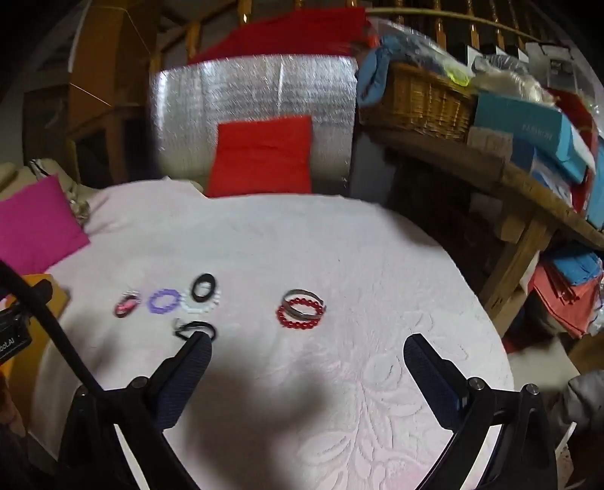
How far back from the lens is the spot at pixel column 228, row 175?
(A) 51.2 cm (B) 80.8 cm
(B)
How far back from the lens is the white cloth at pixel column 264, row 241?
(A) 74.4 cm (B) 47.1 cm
(B)
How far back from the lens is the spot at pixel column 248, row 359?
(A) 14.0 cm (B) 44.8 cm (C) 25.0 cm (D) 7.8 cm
(C)
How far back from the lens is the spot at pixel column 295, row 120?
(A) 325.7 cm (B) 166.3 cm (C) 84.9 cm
(C)
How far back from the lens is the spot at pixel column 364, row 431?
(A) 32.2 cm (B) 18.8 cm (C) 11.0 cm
(B)
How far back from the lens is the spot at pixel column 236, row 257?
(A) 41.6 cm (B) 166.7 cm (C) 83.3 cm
(A)
